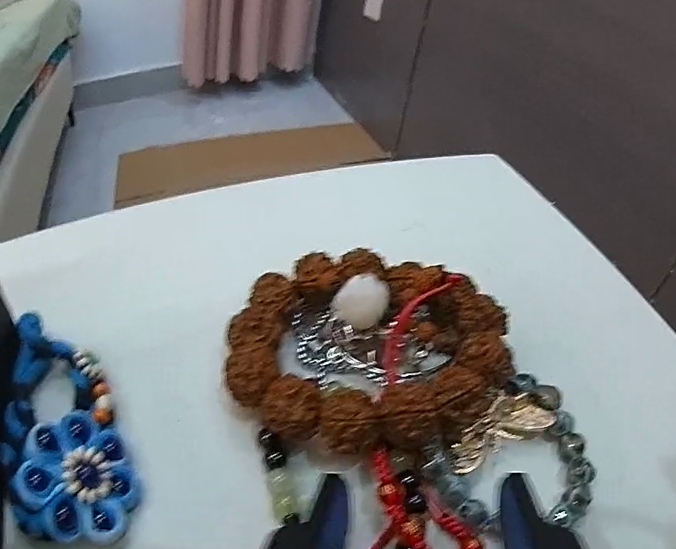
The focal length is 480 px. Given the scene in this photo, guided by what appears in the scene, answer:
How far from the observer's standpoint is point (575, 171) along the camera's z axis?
25.55 inches

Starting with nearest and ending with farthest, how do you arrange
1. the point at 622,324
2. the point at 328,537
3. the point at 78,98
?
the point at 328,537
the point at 622,324
the point at 78,98

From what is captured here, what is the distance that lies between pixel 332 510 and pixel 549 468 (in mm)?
83

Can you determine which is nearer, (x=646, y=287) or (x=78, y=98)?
(x=646, y=287)

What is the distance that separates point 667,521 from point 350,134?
128.3 cm

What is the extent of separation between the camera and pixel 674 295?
508mm

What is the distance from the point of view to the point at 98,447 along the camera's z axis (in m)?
0.125

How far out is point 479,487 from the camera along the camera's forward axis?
0.134m

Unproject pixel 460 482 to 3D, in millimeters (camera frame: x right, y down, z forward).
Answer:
(35, 61, 130)

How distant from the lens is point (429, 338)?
0.522 feet

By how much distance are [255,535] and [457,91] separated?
92.3 centimetres

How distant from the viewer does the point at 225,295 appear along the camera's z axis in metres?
0.191

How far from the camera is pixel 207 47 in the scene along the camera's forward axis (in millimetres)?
1360

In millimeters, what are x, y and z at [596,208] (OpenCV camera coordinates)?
(363, -107, 622)

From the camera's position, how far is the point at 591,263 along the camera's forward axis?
0.222m

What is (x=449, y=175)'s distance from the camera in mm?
273

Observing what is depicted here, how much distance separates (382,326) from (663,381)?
4.88 inches

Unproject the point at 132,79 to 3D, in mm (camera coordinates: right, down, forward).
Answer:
(-711, -680, 1452)

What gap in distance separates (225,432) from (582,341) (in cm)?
14.4

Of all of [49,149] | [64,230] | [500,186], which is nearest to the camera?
[64,230]

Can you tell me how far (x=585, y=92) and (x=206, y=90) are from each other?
4.217 feet

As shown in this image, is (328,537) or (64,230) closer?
(328,537)

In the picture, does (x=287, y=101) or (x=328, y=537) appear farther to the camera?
(x=287, y=101)
